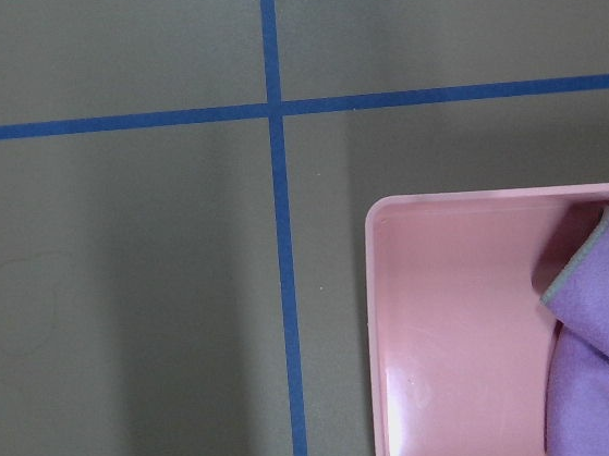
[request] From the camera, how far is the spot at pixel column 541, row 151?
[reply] 35.0 centimetres.
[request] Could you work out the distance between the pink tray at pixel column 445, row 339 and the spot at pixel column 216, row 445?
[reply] 17.9 centimetres.
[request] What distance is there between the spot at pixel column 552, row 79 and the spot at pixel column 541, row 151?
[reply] 5.1 centimetres.
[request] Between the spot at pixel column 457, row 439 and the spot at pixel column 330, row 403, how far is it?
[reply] 9.1 centimetres.
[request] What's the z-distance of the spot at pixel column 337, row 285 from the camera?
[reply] 35.7 centimetres.
